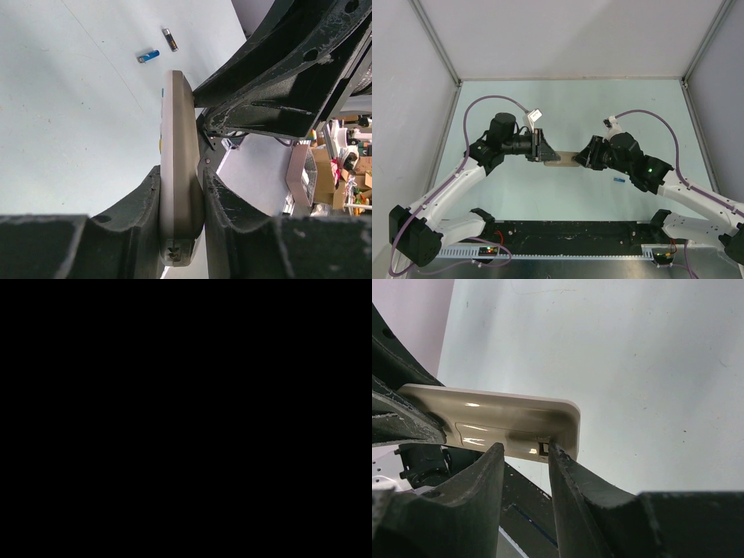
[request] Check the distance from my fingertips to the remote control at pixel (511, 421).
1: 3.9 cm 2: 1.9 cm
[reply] 2
